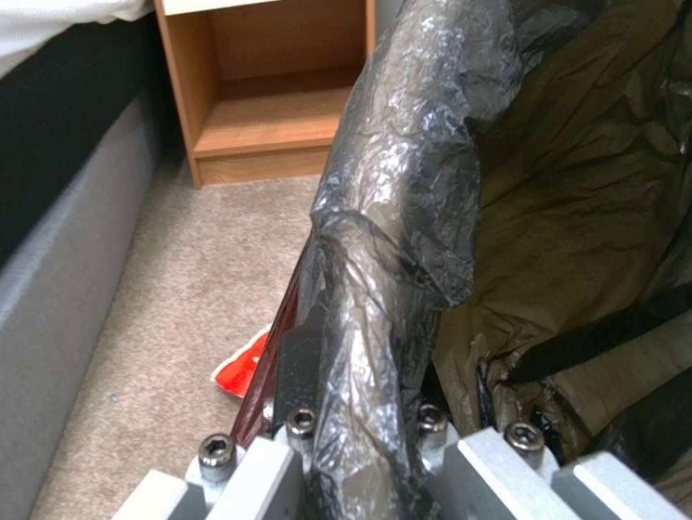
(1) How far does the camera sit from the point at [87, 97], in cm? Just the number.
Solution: 63.3
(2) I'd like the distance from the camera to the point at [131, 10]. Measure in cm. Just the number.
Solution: 71.0
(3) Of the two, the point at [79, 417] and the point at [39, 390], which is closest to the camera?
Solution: point at [39, 390]
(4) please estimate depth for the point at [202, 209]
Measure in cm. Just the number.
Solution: 89.1
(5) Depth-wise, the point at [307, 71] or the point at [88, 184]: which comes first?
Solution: point at [88, 184]
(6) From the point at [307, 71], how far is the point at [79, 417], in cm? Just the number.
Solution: 80.8
